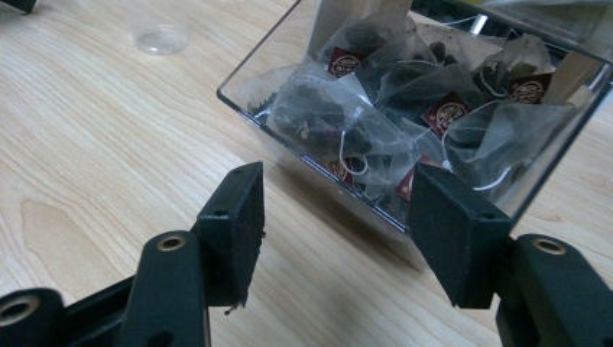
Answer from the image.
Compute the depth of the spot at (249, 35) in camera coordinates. Estimated at 0.34 meters.
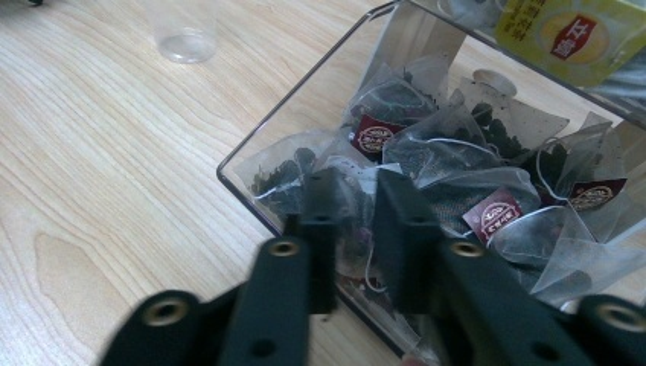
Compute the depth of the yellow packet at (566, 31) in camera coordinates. Estimated at 0.08 meters.
